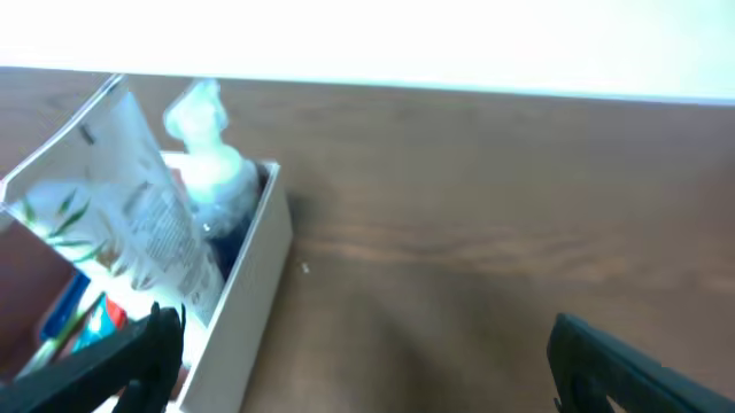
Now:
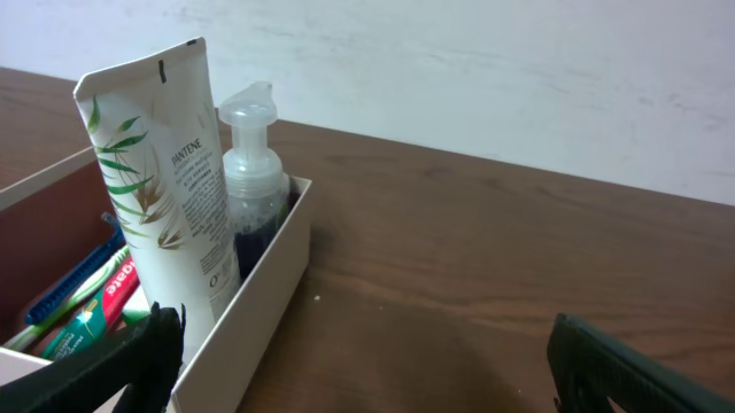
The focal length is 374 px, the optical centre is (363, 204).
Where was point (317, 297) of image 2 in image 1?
[306, 270]
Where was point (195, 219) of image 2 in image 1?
[163, 256]
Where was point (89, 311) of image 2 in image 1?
[97, 319]
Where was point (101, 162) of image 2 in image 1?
[53, 245]
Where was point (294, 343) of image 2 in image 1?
[290, 316]
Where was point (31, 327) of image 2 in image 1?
[48, 342]
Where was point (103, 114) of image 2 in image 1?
[38, 206]
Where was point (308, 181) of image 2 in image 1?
[275, 165]
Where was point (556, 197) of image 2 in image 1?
[532, 123]
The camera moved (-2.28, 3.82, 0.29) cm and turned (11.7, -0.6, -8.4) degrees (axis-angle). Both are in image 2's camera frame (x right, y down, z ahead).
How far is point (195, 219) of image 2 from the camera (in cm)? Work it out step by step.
Same point in image 1: (163, 256)
Lens distortion: small
With the camera's turn undone = (163, 256) rotated by (-11.7, 0.6, 8.4) degrees = (148, 305)
Shift in y = 305 - 219 = 86 px
Pixels from centre = 305 - 204 = 101 px
Depth = (focal length × move down - pixels from centre × move ahead) / shift = (374 × 3.82 - 101 × 0.29) / 86 = (1428.68 - 29.29) / 86 = 1399.39 / 86 = 16.3 cm
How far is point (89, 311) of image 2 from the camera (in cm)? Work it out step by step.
Same point in image 1: (97, 319)
Lens distortion: small
With the camera's turn undone = (97, 319) rotated by (-11.7, 0.6, 8.4) degrees = (62, 363)
Shift in y = 363 - 311 = 52 px
Pixels from centre = 363 - 204 = 159 px
Depth = (focal length × move down - pixels from centre × move ahead) / shift = (374 × 3.82 - 159 × 0.29) / 52 = (1428.68 - 46.11) / 52 = 1382.57 / 52 = 26.6 cm
